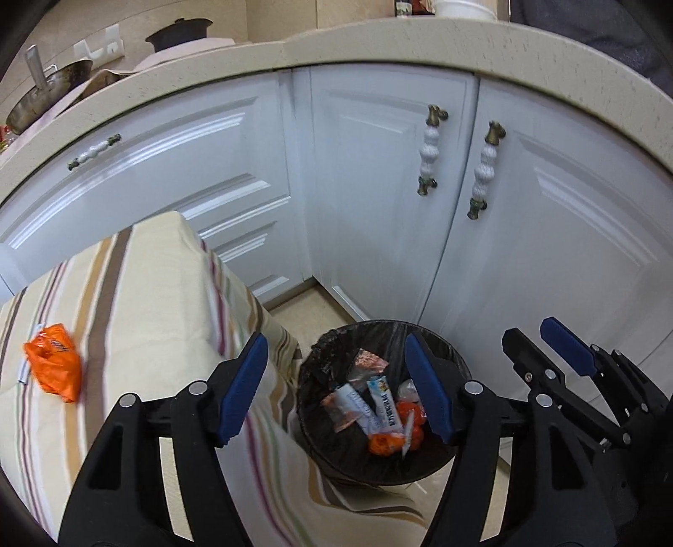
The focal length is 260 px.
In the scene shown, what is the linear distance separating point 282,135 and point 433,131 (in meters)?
0.383

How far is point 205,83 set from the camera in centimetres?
33.6

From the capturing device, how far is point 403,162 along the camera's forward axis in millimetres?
342

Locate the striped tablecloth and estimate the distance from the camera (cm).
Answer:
(139, 294), 18.3 cm

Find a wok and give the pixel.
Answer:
(46, 92)

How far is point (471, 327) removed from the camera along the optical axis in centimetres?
37.7

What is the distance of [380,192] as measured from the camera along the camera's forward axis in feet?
1.365

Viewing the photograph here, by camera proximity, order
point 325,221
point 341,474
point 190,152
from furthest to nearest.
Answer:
point 325,221 → point 190,152 → point 341,474

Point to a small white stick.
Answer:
(24, 370)

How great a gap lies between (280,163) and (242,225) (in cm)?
17.5

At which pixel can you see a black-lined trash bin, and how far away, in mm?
(319, 358), 397 mm

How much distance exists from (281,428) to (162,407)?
20.1 centimetres

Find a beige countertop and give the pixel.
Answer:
(378,42)

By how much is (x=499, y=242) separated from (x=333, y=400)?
1.107 ft

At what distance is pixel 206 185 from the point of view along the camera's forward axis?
0.475 metres

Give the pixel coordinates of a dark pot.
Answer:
[179,33]

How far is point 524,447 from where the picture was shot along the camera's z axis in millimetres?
52

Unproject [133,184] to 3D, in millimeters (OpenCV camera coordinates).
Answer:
(-389, -166, 360)

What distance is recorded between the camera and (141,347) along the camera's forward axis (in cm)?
14.6

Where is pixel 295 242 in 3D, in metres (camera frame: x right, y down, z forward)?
(-0.121, -0.083, 0.731)

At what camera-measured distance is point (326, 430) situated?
0.343m

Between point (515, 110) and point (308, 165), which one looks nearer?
point (515, 110)

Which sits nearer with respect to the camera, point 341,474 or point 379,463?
point 341,474
